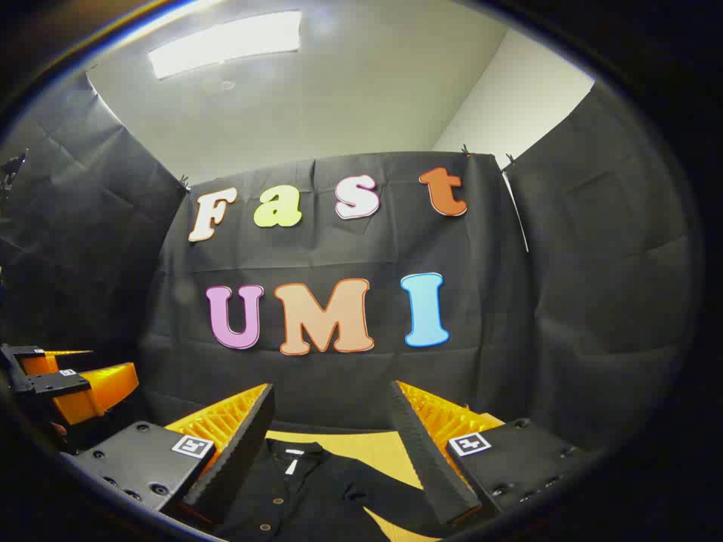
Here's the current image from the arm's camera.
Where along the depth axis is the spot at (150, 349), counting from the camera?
902 mm.
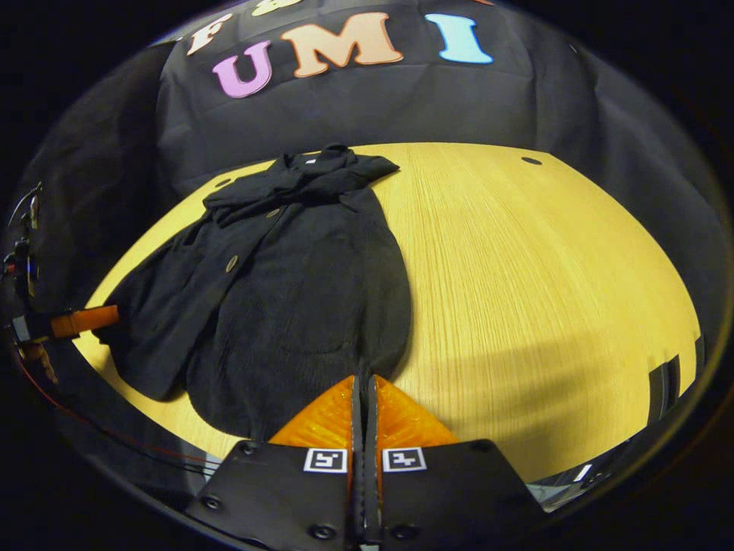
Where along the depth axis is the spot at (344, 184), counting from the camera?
356 mm.
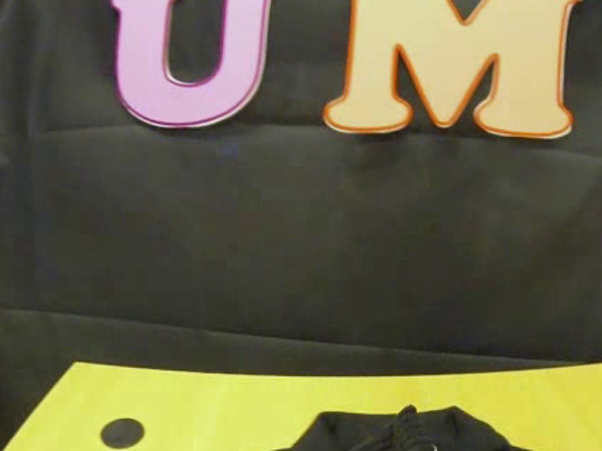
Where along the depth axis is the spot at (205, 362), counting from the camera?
706 mm.
